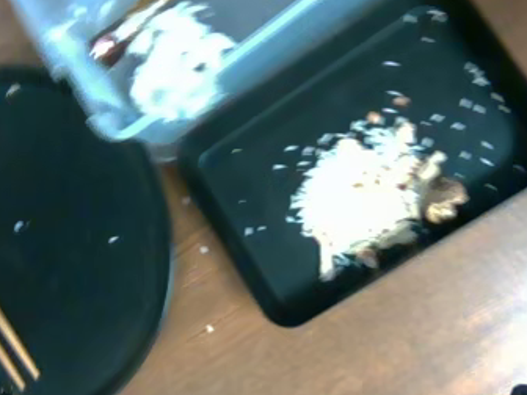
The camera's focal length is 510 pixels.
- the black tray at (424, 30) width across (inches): 7.6
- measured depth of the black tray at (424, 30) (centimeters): 43.3
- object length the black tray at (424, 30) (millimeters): 278
